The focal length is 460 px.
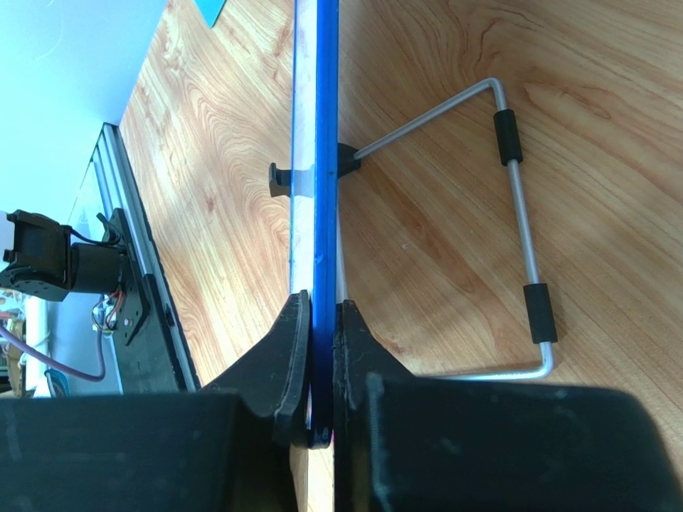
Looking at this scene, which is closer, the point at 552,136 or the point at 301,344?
the point at 301,344

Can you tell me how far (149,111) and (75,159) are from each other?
0.820 feet

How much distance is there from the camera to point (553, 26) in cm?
22.6

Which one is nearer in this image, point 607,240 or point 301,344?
point 301,344

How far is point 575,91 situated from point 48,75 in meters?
0.71

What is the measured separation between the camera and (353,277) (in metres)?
0.30

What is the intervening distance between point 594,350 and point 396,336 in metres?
0.11

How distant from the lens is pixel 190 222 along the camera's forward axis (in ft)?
1.59

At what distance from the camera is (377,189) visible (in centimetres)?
29.6

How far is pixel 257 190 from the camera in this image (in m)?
0.40

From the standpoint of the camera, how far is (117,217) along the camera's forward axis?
0.62 metres

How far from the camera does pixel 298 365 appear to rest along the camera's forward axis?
91mm

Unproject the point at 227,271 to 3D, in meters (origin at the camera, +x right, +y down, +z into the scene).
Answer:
(-0.106, 0.014, 0.420)

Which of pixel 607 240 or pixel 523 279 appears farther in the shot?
pixel 523 279

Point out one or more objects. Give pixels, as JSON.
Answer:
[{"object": "bent grey wire stand", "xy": [523, 213]}]

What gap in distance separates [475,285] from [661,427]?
95 mm

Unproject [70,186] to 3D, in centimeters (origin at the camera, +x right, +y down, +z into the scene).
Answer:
(-49.1, -12.5, 80.4)

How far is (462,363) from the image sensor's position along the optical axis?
9.44 inches
